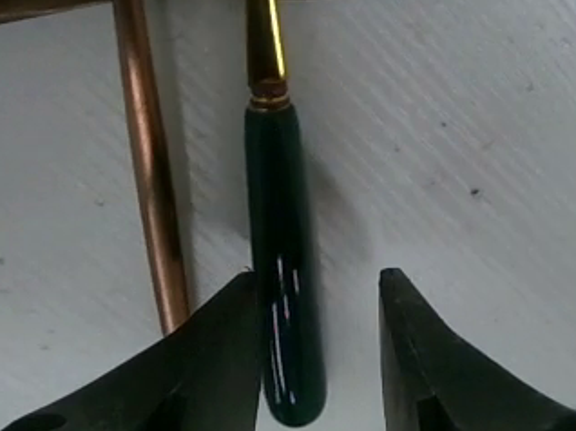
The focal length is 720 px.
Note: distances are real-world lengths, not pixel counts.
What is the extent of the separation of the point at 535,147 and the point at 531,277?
1.31 inches

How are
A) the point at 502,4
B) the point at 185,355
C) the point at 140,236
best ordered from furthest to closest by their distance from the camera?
the point at 140,236 > the point at 502,4 > the point at 185,355

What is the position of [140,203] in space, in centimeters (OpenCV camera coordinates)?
(-3.1, -0.3, 15.5)

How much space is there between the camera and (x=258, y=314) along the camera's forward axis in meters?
0.138

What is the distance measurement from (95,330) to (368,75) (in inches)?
3.53

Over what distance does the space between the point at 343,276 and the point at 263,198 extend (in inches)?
1.20

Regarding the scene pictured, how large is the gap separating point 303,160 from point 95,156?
0.044 m

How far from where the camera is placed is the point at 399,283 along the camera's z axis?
0.131 meters

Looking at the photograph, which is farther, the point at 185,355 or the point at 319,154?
the point at 319,154

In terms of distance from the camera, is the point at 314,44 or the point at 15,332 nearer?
the point at 314,44

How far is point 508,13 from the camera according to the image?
0.440 ft

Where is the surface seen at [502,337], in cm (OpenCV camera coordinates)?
(5.2, 3.0, 17.2)

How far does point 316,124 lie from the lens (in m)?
0.147

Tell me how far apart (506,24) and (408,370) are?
0.077m

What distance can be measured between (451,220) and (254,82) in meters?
0.053

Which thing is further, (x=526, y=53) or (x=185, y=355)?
(x=526, y=53)

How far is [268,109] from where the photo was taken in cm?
14.0

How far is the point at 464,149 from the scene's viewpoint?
0.148 m

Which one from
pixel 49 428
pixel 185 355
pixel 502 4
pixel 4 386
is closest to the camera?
pixel 49 428

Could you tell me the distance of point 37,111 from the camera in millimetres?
149

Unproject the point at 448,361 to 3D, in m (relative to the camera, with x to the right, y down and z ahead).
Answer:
(0.021, 0.019, 0.093)

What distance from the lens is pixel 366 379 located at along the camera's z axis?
0.180m

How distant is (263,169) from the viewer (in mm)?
144
